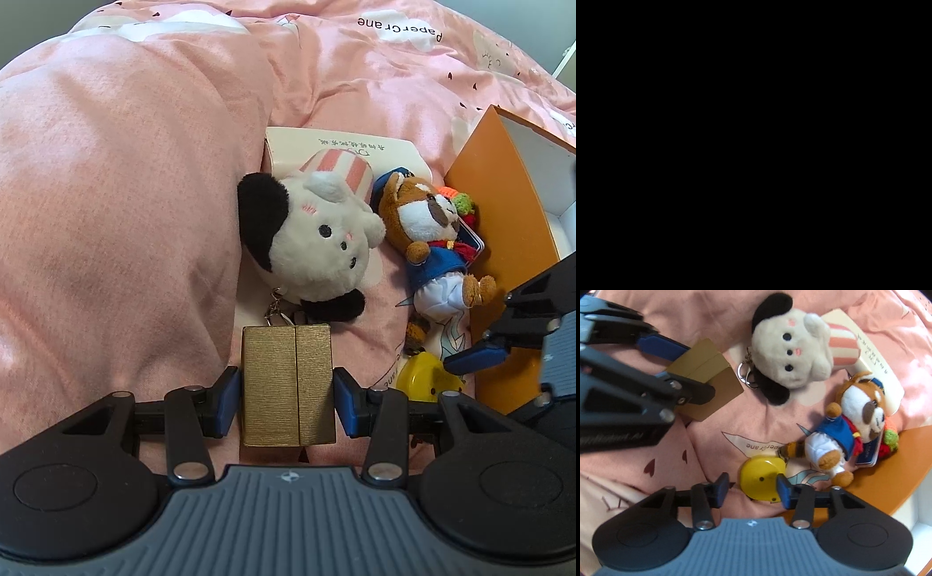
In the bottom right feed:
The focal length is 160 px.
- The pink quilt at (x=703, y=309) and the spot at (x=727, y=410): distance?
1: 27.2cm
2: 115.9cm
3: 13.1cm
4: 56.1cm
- 3
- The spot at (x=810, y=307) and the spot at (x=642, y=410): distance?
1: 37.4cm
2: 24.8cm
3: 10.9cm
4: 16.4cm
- 2
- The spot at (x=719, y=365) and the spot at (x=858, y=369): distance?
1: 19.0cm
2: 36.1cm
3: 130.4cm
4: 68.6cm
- 1
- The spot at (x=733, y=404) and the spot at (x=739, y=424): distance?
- 2.6cm
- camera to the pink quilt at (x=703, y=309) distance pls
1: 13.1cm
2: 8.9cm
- 1
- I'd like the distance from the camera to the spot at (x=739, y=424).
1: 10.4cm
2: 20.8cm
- 2
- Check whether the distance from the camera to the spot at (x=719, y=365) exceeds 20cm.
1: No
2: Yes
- 1
